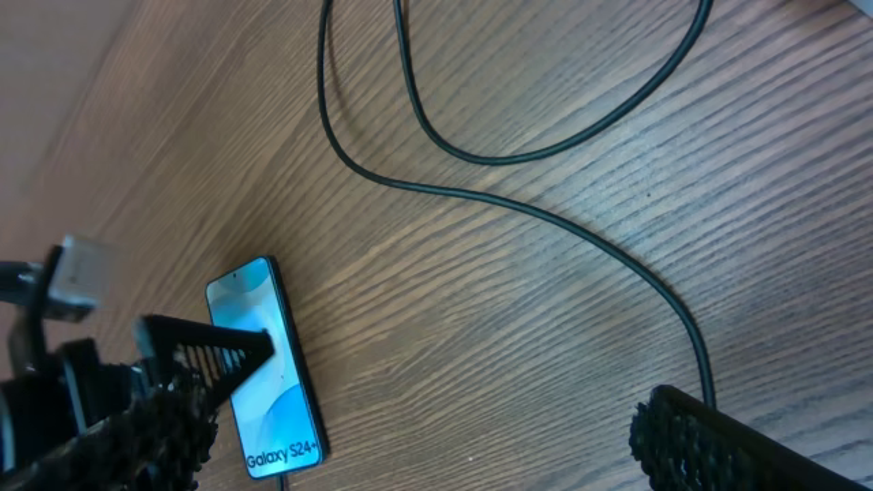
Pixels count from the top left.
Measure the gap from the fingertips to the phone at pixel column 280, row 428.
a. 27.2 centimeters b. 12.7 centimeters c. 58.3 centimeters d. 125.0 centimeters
a
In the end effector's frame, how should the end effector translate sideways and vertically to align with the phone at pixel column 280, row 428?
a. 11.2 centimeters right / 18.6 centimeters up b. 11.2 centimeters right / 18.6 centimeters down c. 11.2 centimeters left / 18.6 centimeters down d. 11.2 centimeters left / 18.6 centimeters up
c
